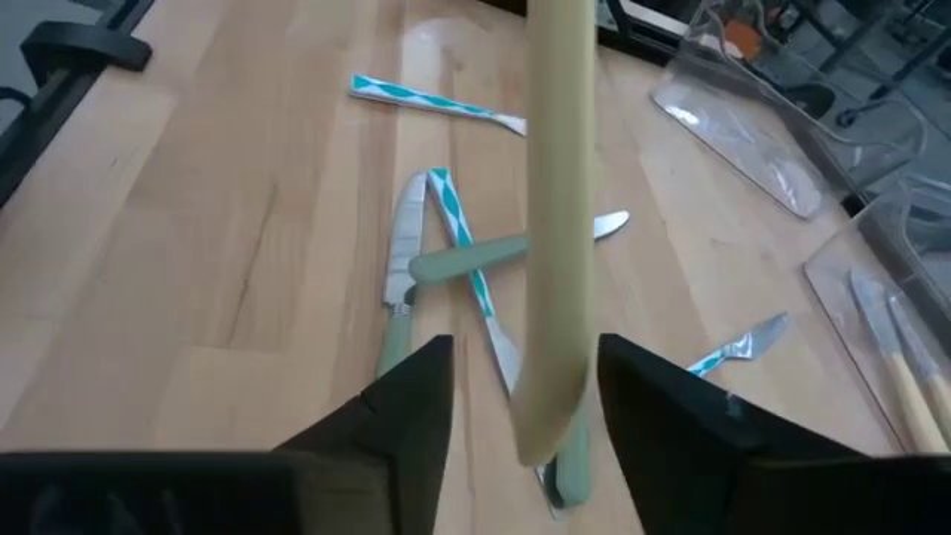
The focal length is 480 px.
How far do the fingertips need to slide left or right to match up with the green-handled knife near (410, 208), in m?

Something like 0.054 m left.

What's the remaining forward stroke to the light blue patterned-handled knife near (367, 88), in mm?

Something like 300 mm.

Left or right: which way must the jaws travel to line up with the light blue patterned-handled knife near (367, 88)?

For the light blue patterned-handled knife near (367, 88), it's left.

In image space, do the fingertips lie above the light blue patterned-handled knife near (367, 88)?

No.

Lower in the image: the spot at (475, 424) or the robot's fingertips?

The spot at (475, 424) is lower in the image.

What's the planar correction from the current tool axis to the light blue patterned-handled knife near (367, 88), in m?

The alignment correction needed for the light blue patterned-handled knife near (367, 88) in the gripper frame is 0.095 m left and 0.057 m up.

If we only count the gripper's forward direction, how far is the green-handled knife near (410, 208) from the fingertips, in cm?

21.1 cm from the fingertips.

